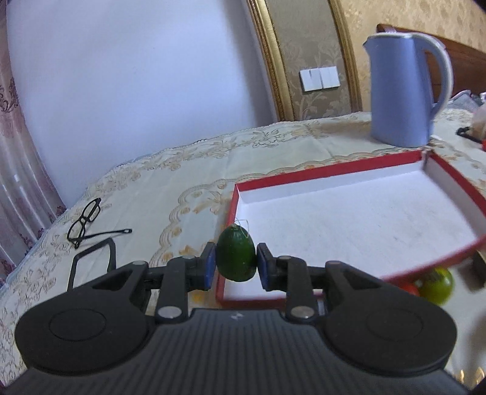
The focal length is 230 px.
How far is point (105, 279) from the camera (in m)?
0.08
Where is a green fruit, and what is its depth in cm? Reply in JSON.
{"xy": [235, 247], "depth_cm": 13.3}
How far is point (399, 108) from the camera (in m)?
0.33
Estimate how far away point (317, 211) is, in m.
0.27
